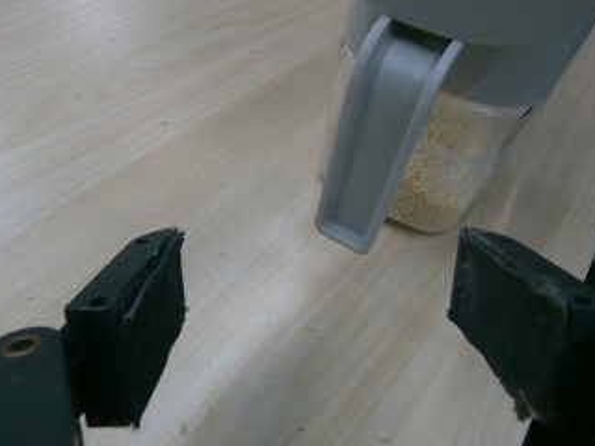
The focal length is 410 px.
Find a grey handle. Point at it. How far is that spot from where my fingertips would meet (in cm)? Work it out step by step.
Where the fingertips would meet: pixel (320, 250), depth ≈ 11.4 cm
Grey handle: pixel (406, 58), depth ≈ 10.4 cm
Ahead = object depth - fingertip depth = 10.4 - 11.4 = -1.0 cm
Right of the fingertips ≈ 2.1 cm
Down from the fingertips ≈ -5.0 cm
Straight-line distance = sqrt(ahead^2 + right^2 + down^2) = sqrt((-1.0)^2 + 2.1^2 + (-5.0)^2) = 5.5 cm
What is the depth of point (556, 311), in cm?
6.6
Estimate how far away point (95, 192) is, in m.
0.18
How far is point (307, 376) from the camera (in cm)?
13.6
